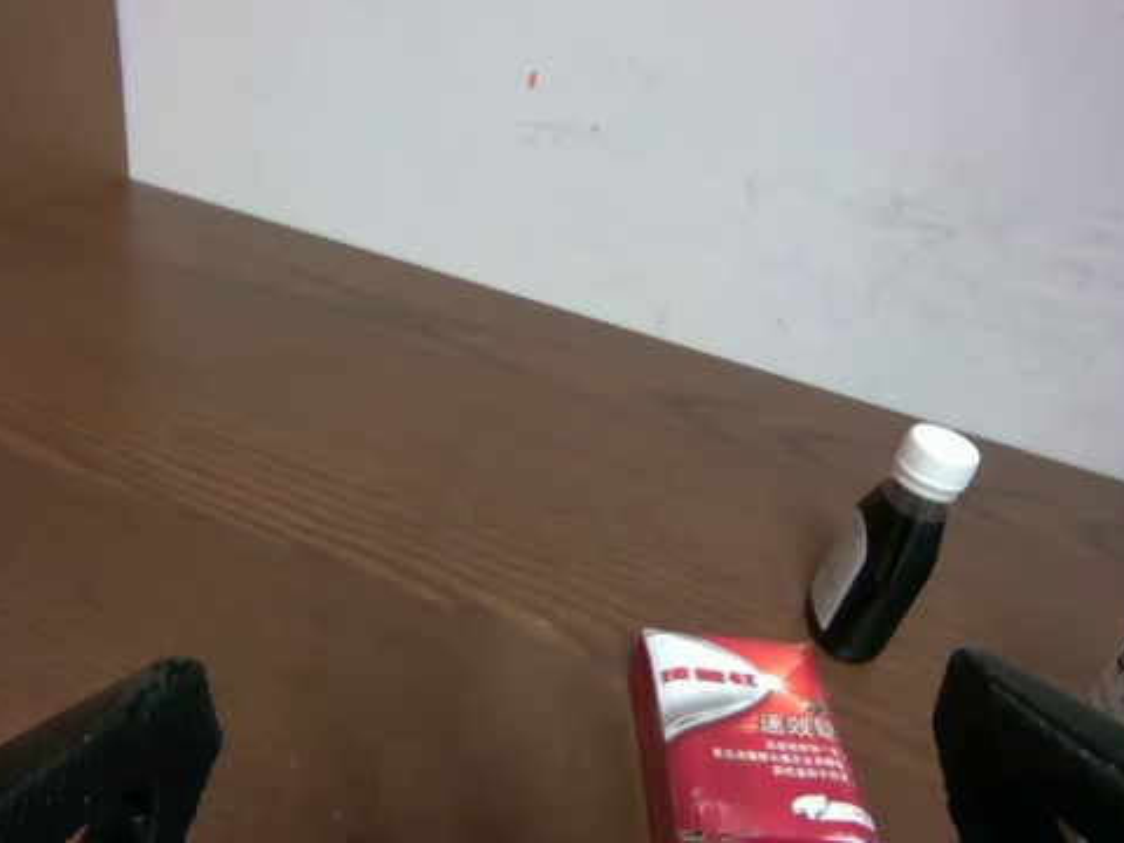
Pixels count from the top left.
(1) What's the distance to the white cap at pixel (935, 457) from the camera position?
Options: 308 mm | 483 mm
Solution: 308 mm
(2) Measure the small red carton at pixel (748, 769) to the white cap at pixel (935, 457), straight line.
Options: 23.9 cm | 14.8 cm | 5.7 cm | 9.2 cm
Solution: 14.8 cm
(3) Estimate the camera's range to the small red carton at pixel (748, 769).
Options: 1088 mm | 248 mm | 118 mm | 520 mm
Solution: 248 mm
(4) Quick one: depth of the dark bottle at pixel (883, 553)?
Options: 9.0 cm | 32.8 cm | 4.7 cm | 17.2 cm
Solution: 32.8 cm
